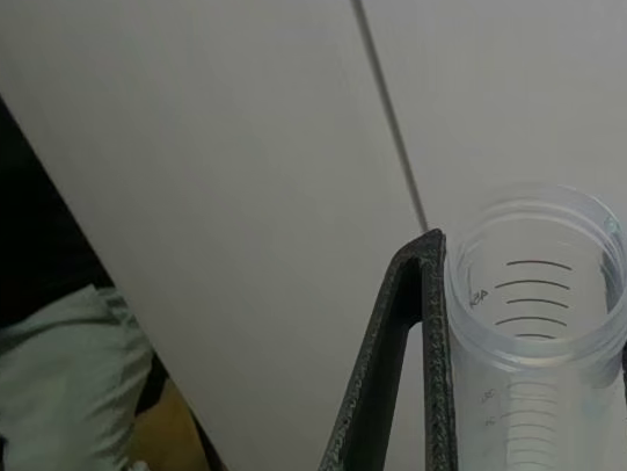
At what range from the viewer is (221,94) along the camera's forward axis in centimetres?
53.0

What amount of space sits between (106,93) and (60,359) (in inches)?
35.32

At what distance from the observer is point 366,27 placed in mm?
406

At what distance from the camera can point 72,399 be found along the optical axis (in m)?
1.357

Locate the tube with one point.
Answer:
(540,379)

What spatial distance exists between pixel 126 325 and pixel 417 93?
4.029 ft

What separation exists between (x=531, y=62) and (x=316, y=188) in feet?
0.674

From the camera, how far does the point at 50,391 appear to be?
1372 mm

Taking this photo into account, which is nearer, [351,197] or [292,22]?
[292,22]

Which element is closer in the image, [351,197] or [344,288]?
[351,197]

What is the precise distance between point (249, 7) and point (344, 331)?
0.262 metres

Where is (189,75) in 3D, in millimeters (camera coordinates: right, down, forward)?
(-79, -107, 543)

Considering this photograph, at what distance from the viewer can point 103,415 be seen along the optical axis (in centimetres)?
136.0

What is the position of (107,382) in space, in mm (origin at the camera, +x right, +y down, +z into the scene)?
(-351, 261, 1410)

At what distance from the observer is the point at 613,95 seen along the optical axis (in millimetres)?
329

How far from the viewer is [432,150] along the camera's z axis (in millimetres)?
427

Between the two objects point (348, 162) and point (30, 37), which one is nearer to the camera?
point (348, 162)

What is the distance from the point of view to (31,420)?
133.4 cm
